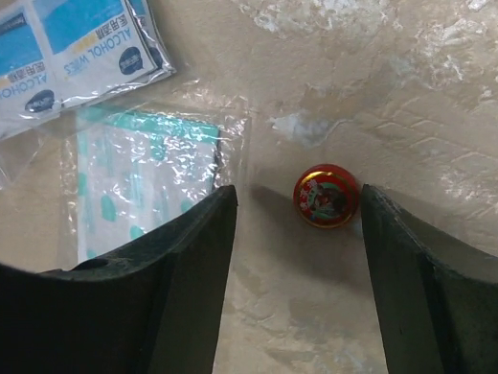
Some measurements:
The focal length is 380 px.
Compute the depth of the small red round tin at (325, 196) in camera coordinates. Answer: 14.8 centimetres.
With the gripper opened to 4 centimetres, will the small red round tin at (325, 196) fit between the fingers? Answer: Yes.
